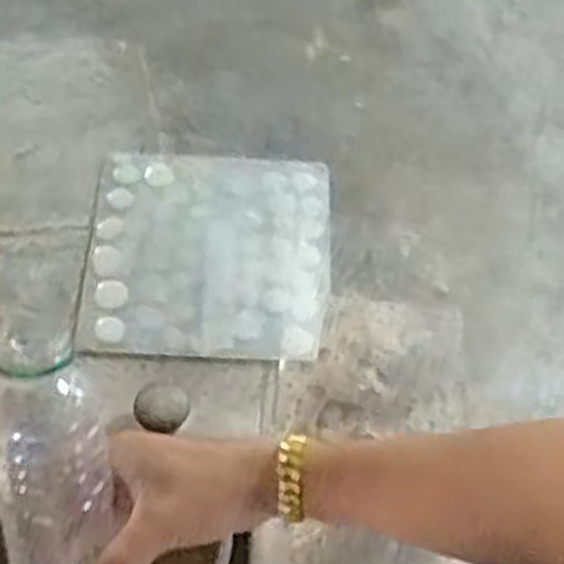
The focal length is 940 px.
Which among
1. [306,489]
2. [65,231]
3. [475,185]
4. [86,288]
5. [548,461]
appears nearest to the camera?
[548,461]

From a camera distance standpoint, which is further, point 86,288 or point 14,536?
point 86,288

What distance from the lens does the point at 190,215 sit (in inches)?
29.89

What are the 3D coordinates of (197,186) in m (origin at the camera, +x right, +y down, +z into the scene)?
(-0.070, -0.078, 0.778)

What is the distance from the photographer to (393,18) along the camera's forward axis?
6.879ft

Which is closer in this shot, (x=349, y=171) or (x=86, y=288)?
(x=86, y=288)

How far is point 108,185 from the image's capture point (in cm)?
78.3

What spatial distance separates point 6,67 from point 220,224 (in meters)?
1.225

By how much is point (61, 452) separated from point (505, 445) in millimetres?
214

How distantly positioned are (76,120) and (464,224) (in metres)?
0.770

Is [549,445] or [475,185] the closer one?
[549,445]

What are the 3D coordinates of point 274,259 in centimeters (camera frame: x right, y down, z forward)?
(-0.6, -1.7, 72.9)

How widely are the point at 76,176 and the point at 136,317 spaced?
1127 millimetres

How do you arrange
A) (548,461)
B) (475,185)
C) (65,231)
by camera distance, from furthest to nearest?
(475,185) > (65,231) > (548,461)

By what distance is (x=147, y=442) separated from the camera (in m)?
0.499

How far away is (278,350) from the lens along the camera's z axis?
2.223 feet

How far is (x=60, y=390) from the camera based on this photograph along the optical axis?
1.499 ft

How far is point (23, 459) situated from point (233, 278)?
299 millimetres

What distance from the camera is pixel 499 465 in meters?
0.445

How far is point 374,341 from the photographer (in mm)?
890

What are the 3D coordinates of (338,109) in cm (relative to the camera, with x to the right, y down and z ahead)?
(11.6, -35.8, 199.6)

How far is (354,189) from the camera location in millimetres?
2006

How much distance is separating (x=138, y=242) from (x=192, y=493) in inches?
11.67
